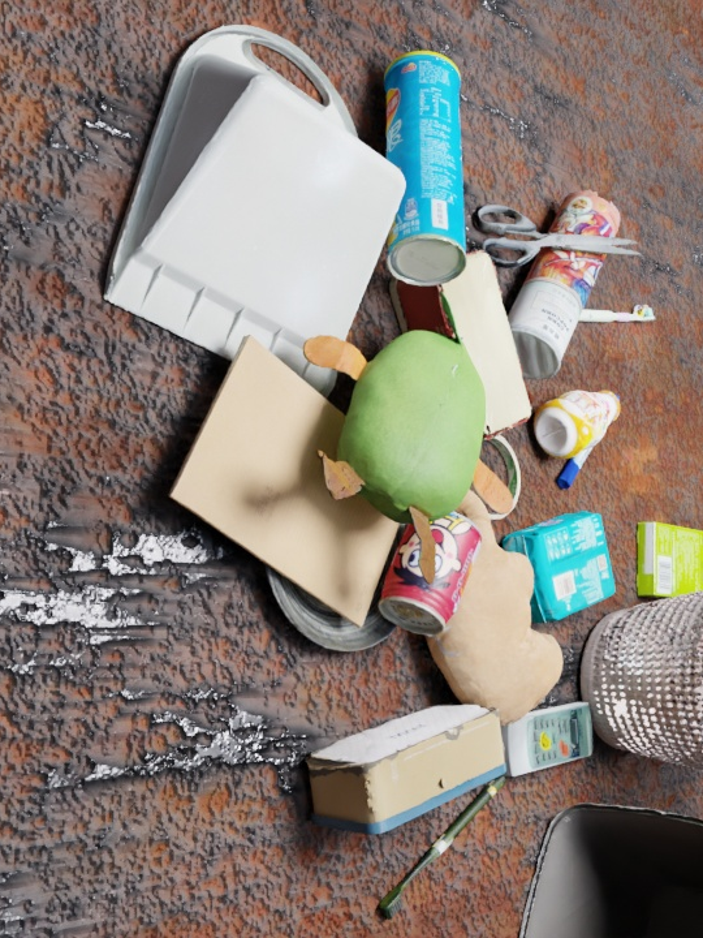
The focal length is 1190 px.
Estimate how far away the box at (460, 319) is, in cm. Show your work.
Edges: (467, 253), (529, 417)
Physical size across the line of sight ≈ 16.4 cm
Size in pixels = √((529 − 467)² + (417 − 253)²) = 175 px
Distance from the camera = focal length × physical size ÷ size in pixels = 1190 × 16.4 ÷ 175 = 111.5 cm
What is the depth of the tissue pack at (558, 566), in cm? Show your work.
Edges: (505, 550), (600, 514)
Physical size across the line of sight ≈ 10.3 cm
Size in pixels = √((600 − 505)² + (550 − 514)²) = 102 px
Distance from the camera = focal length × physical size ÷ size in pixels = 1190 × 10.3 ÷ 102 = 120.2 cm
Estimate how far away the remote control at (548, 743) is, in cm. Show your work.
Edges: (506, 748), (592, 726)
Physical size across the line of sight ≈ 8.9 cm
Size in pixels = √((592 − 506)² + (748 − 726)²) = 89 px
Distance from the camera = focal length × physical size ÷ size in pixels = 1190 × 8.9 ÷ 89 = 119.0 cm
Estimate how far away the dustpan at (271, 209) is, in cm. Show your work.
Edges: (295, 44), (187, 341)
Physical size across the line of sight ≈ 26.1 cm
Size in pixels = √((295 − 187)² + (341 − 44)²) = 316 px
Distance from the camera = focal length × physical size ÷ size in pixels = 1190 × 26.1 ÷ 316 = 98.3 cm
